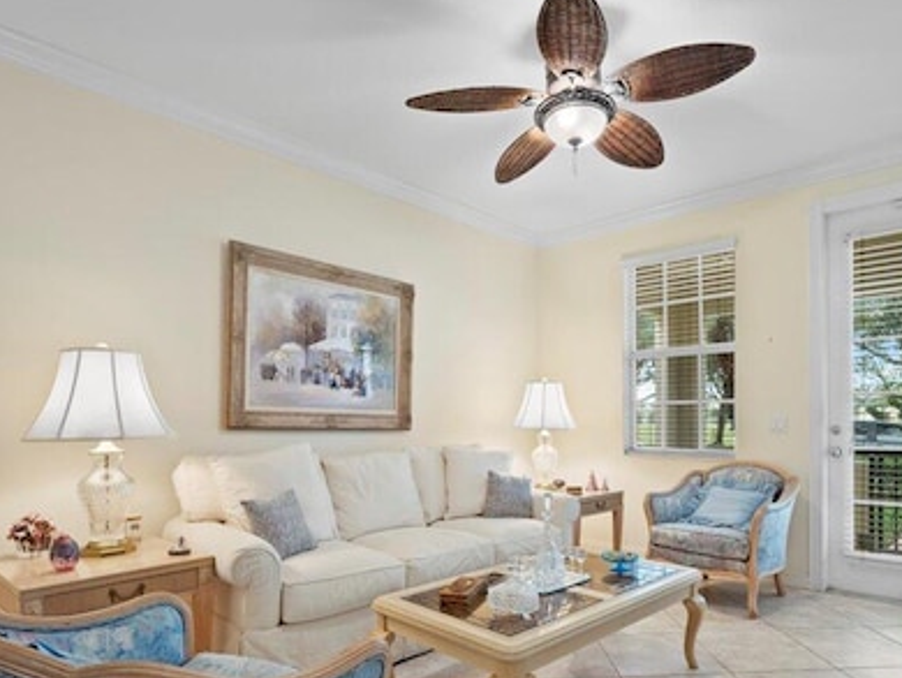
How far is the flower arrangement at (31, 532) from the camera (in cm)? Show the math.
Edges: (6, 533), (56, 533)
Actual size ≈ 18.4 cm
Size in pixels = 56 - 6 = 50 px
Focal length ≈ 600 px
Distance from the camera = focal length × actual size / size in pixels = 600 × 18.4 / 50 = 220.8 cm
